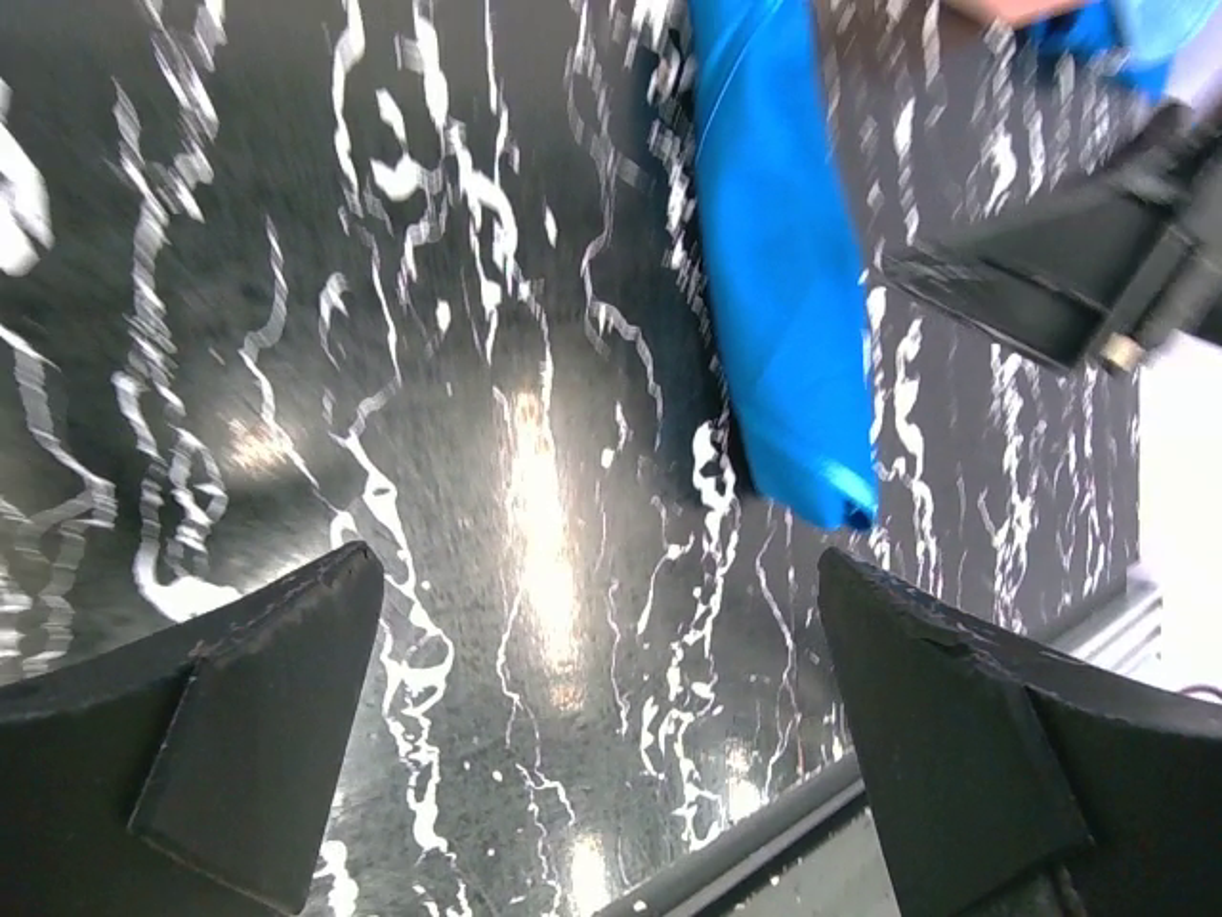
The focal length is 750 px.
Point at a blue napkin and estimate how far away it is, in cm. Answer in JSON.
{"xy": [783, 258], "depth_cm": 31.7}
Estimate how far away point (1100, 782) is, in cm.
6.7
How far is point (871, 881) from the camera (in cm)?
44.7
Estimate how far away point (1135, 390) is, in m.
0.69
